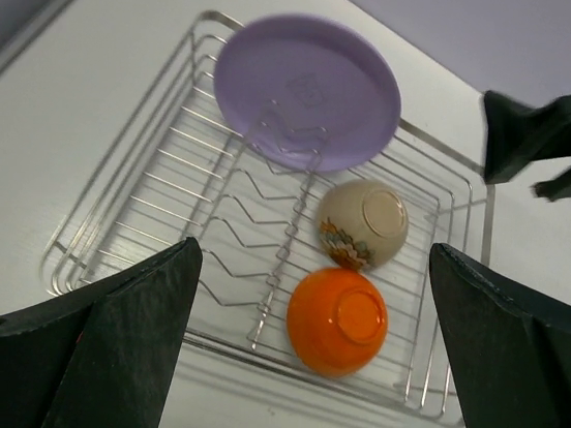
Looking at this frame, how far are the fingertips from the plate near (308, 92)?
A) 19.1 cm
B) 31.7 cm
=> B)
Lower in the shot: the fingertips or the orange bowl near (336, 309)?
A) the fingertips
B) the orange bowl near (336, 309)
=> B)
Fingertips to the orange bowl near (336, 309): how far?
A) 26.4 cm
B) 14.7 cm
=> A)
